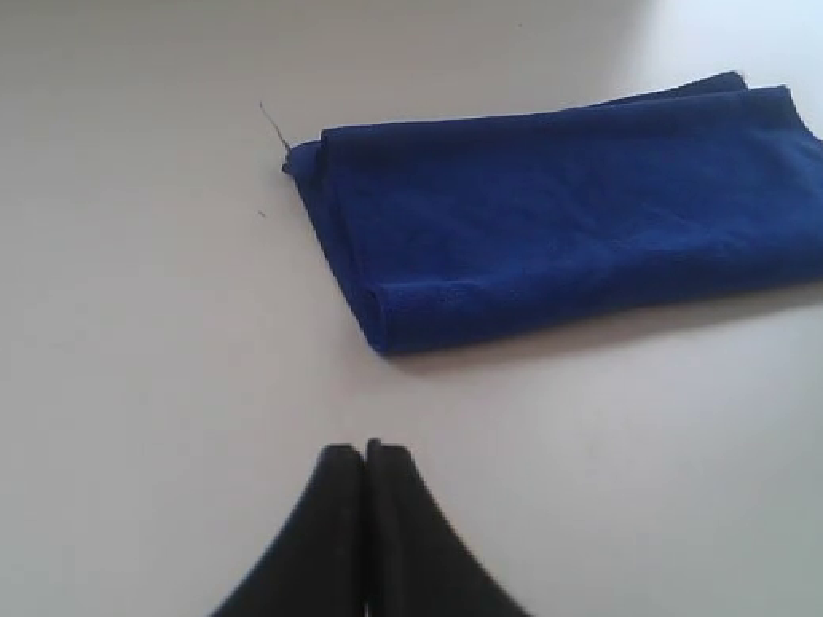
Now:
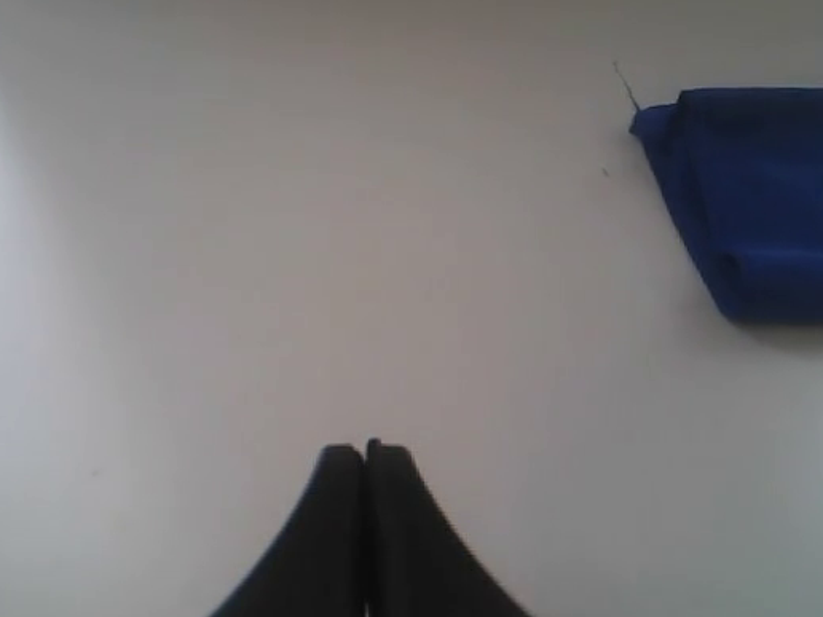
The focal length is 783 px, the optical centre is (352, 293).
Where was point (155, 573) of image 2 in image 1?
out of view
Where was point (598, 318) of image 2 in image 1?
[258, 368]
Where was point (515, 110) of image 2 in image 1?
[172, 154]
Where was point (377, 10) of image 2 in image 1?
[16, 47]
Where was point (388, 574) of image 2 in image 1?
on the gripper
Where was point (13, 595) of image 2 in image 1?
out of view
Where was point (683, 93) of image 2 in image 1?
[324, 132]
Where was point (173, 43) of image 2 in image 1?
out of view
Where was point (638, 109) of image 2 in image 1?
[288, 148]
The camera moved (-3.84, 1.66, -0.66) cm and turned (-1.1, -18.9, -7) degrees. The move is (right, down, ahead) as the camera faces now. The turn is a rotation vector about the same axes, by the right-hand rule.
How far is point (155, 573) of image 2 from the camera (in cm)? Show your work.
In image 1: out of view, so can't triangulate
Depth by eye ≈ 25.7 cm
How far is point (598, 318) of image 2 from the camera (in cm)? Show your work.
In image 1: (258, 368)
Lens distortion: small
With the camera's turn undone = (258, 368) rotated by (1.1, 18.9, 7) degrees = (511, 358)
Parallax in x = 511 - 598 = -87 px
Pixels from centre = 511 - 352 = 159 px
Depth = (focal length · move right - pixels from centre · move ahead) / parallax = (783 · (-3.84) - 159 · (-0.66)) / (-87) = (-3006.72 - (-104.94)) / (-87) = -2901.78 / (-87) = 33.4 cm
